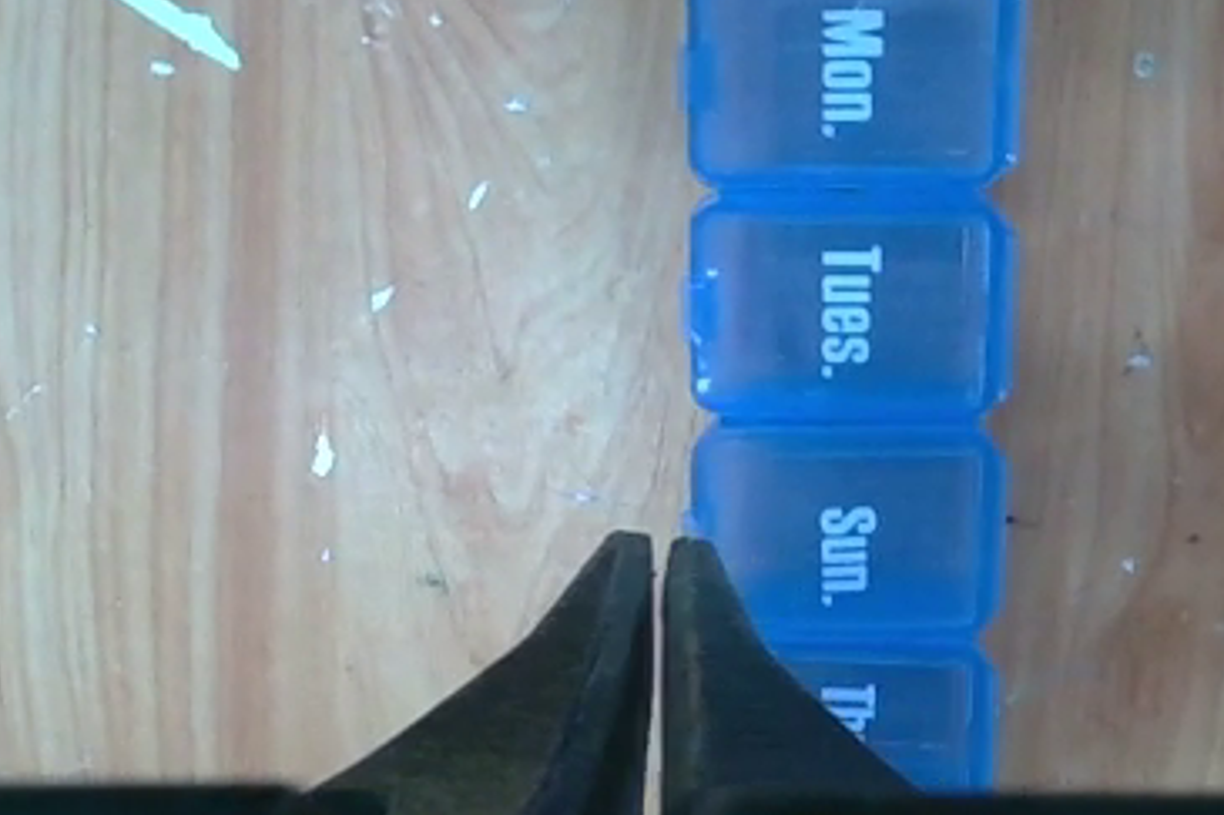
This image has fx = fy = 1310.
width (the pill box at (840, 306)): 2.7 cm
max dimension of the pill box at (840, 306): 3.9 cm
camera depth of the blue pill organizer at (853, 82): 15.3 cm
